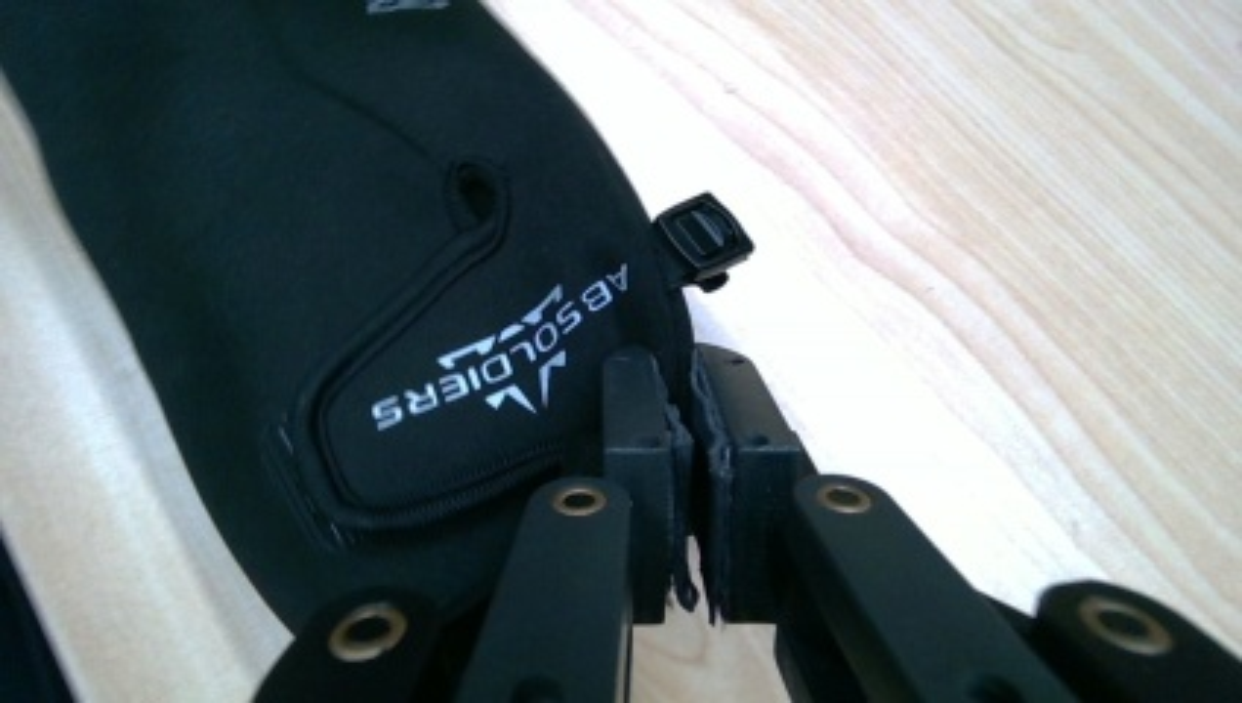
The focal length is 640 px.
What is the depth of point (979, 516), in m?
0.172
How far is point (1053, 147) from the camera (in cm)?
21.6
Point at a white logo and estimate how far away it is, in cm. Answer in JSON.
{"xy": [484, 367], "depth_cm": 10.1}
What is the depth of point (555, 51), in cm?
21.1
